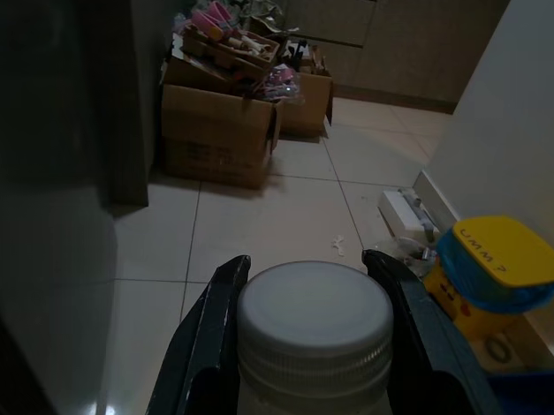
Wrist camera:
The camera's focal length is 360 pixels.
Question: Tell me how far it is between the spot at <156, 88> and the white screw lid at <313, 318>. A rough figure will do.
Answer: Approximately 124 cm

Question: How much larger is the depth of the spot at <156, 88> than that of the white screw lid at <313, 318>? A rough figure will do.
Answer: Approximately 110 cm

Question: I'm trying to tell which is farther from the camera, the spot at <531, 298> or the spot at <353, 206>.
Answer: The spot at <353, 206>

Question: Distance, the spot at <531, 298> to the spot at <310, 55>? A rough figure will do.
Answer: Approximately 126 cm

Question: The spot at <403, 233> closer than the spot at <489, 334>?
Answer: No

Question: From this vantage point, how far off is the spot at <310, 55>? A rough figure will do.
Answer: Approximately 161 cm

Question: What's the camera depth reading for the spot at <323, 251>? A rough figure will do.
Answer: Approximately 120 cm

